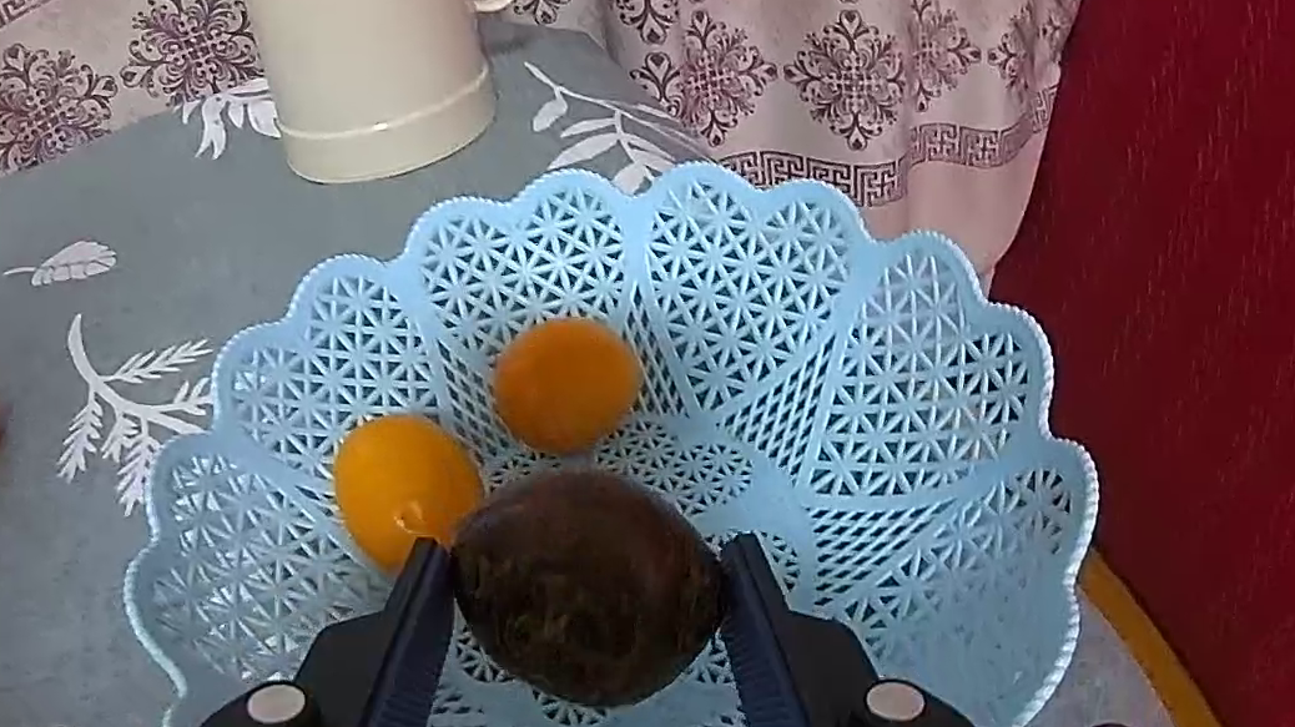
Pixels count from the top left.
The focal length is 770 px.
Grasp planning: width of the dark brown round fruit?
Approximately 40 mm.

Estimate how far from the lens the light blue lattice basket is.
I'd estimate 192 mm.

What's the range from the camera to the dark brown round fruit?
Somewhere near 102 mm.

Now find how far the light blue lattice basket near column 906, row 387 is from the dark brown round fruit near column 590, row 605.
It comes to 126 mm.

